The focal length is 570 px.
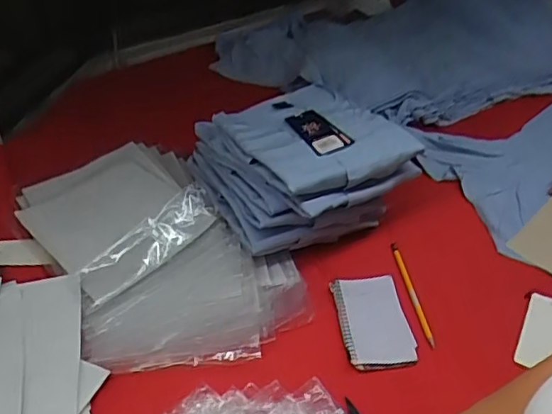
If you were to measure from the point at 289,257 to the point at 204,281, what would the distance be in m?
0.14

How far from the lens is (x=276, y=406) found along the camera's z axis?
630mm

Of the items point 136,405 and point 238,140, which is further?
point 238,140

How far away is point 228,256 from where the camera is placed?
30.55 inches

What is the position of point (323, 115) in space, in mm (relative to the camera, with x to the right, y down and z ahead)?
(69, -134, 827)

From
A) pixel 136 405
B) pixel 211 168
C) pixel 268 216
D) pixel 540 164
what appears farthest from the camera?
pixel 540 164

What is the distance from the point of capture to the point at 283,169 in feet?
2.39

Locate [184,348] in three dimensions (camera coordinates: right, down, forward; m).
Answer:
(-0.113, 0.174, 0.695)

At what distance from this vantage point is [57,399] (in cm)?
79.6

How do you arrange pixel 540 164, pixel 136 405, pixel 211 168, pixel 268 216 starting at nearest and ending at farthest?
pixel 136 405
pixel 268 216
pixel 211 168
pixel 540 164

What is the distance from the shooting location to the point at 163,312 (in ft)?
2.38

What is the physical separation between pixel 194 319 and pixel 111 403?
0.14 metres

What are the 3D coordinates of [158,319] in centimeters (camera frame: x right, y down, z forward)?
(-15.0, 14.3, 72.1)

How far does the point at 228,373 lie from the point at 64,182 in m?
0.46

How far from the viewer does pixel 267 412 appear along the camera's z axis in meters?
0.63

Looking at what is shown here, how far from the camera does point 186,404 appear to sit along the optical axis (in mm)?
653

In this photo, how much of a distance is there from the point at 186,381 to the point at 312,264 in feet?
0.81

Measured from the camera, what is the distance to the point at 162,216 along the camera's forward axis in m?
0.80

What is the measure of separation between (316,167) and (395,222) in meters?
0.22

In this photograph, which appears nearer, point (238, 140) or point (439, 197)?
point (238, 140)

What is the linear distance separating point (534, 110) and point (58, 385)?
979 millimetres

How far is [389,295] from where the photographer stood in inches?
30.71

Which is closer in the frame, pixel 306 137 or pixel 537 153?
pixel 306 137
